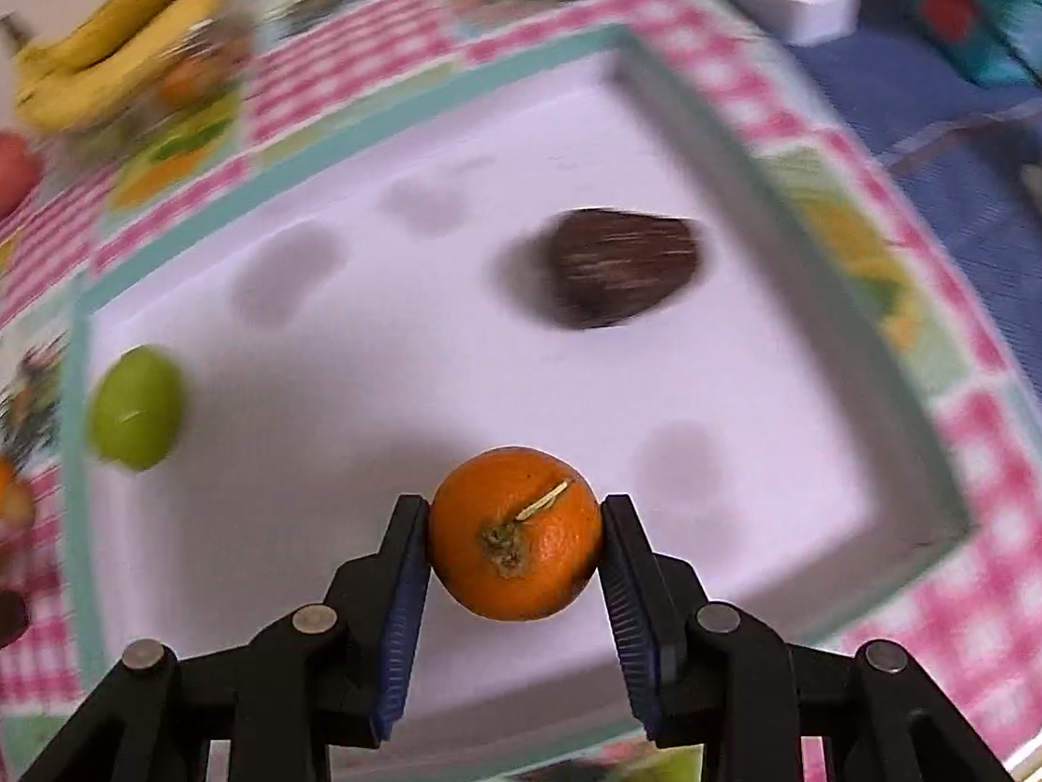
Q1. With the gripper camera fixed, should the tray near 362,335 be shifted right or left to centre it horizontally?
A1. Right.

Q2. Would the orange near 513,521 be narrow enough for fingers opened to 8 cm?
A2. Yes.

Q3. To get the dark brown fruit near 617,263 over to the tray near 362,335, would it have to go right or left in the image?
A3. Left.

